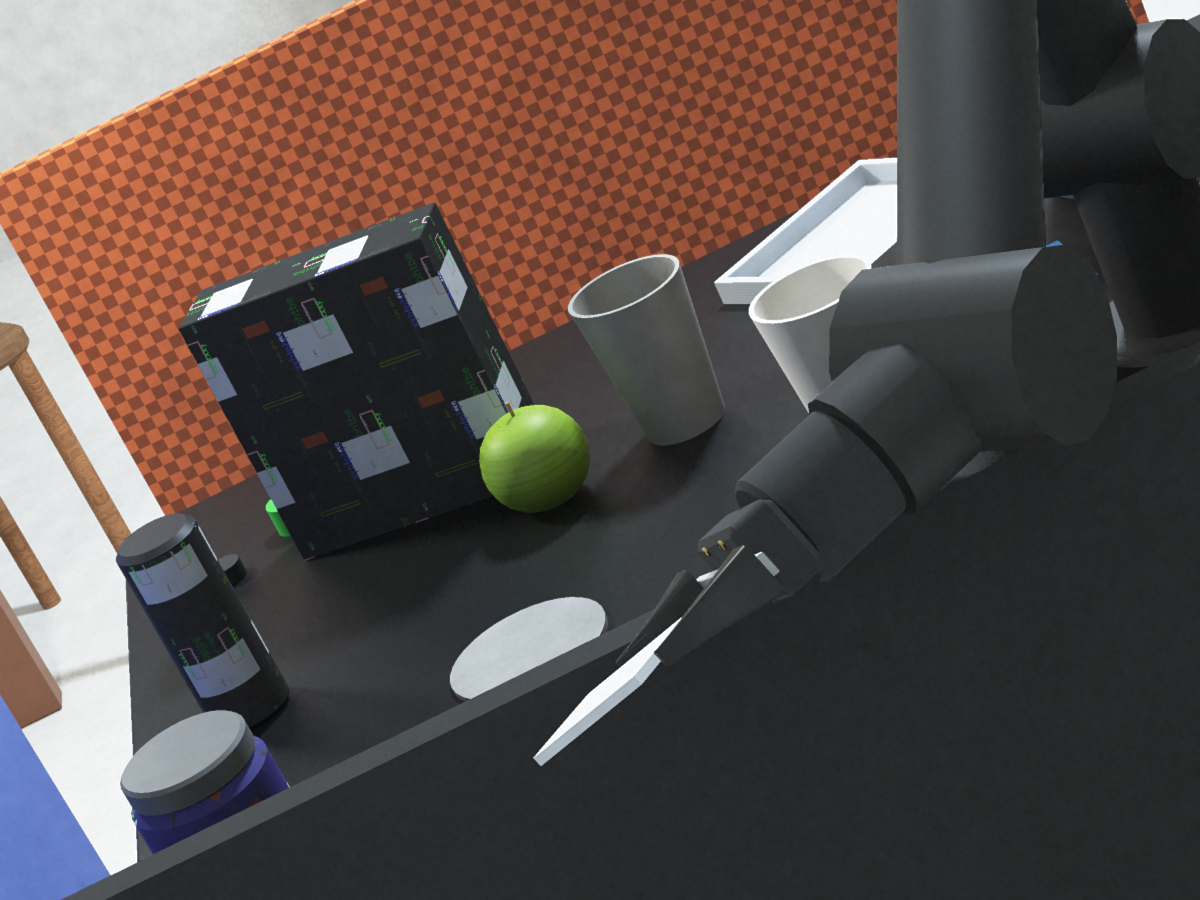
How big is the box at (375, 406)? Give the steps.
Actual size ≈ 19.6 cm
Endpoints: (301, 253), (430, 517)
Size in the image = √((430 − 301)² + (517 − 253)²) = 294 px
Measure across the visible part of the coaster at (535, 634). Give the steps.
Actual size ≈ 9.7 cm
Endpoints: (450, 676), (598, 604)
Size in the image = √((598 − 450)² + (676 − 604)²) = 165 px
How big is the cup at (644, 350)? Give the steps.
Actual size ≈ 12.2 cm
Endpoints: (617, 266), (675, 442)
Size in the image = √((675 − 617)² + (442 − 266)²) = 185 px
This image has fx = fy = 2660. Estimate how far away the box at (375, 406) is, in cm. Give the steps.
Distance = focal length × actual size / size in the image = 2660 × 19.6 / 294 = 177.3 cm
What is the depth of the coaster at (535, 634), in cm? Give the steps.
Distance = focal length × actual size / size in the image = 2660 × 9.7 / 165 = 156.4 cm
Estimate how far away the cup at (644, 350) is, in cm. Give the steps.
Distance = focal length × actual size / size in the image = 2660 × 12.2 / 185 = 175.4 cm
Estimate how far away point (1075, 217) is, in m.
1.769
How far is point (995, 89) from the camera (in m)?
1.219
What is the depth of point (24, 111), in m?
5.262
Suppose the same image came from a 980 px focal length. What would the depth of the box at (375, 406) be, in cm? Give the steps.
Distance = focal length × actual size / size in the image = 980 × 19.6 / 294 = 65.3 cm
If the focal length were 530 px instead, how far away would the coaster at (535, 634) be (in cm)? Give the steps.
Distance = focal length × actual size / size in the image = 530 × 9.7 / 165 = 31.2 cm
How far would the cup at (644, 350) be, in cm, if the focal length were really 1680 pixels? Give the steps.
Distance = focal length × actual size / size in the image = 1680 × 12.2 / 185 = 110.8 cm
